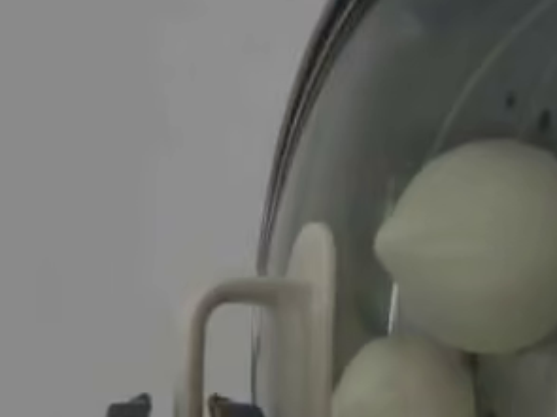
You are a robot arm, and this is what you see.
(1) Which has the lower depth value, point (471, 372) or point (240, 365)? Tell me briefly.
Solution: Point (471, 372), by the look of it.
(2) Between point (289, 8) and point (50, 229), what's closest to the camera? Tell me briefly.
Solution: Point (50, 229) is closer to the camera.
(3) what depth is point (452, 359) at
A rough figure will do. Tell me briefly.
Solution: That's 0.28 meters.
(4) how far away is point (231, 129) from the camera in this shot
A rough figure will do. Tell me briefly.
Solution: Looks like 0.53 meters.
(5) Let me know the depth of point (65, 199). A rough figure will do. Tell me briefly.
Solution: 0.48 meters from the camera.
